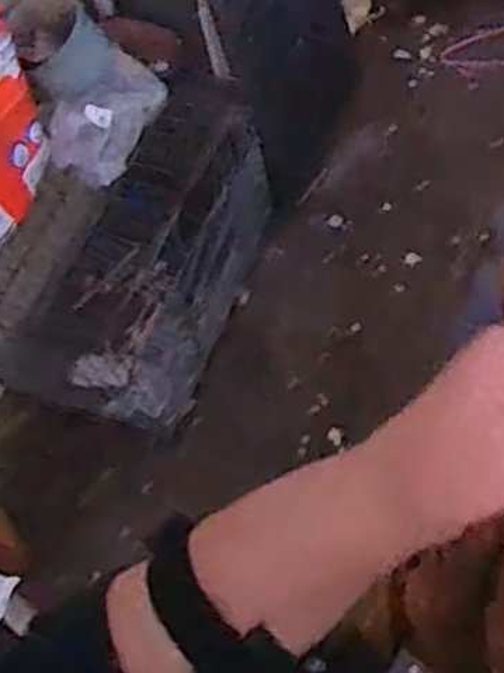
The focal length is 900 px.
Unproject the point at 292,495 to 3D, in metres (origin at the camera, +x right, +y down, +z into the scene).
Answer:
(0.017, 0.062, 0.376)

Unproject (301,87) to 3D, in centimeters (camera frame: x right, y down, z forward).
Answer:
(9.5, -48.7, 171.9)

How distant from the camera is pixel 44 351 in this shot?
5.789 feet

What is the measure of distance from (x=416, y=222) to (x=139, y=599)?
1.50m

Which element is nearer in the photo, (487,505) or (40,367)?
(487,505)

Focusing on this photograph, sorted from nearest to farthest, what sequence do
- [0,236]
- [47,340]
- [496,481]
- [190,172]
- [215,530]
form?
1. [496,481]
2. [215,530]
3. [0,236]
4. [190,172]
5. [47,340]

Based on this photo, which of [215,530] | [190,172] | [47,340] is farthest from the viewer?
[47,340]

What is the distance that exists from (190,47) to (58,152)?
0.28 metres

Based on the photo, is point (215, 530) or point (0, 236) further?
point (0, 236)

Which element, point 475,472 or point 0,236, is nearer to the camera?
point 475,472

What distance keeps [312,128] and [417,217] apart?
0.28 meters

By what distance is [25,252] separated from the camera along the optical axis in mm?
1602

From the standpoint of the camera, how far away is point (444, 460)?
344 millimetres

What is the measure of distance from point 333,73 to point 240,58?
336 mm

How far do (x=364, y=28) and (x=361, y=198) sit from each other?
510mm

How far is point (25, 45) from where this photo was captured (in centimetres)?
134.9

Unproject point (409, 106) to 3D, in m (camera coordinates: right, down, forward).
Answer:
(0.335, -0.489, 1.853)

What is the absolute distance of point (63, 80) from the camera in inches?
55.30

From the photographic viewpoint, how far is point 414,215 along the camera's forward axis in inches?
70.97

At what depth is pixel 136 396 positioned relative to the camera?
5.481ft

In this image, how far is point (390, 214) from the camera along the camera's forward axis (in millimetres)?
1808

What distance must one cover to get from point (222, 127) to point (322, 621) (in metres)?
1.23

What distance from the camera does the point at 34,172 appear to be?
1417 mm
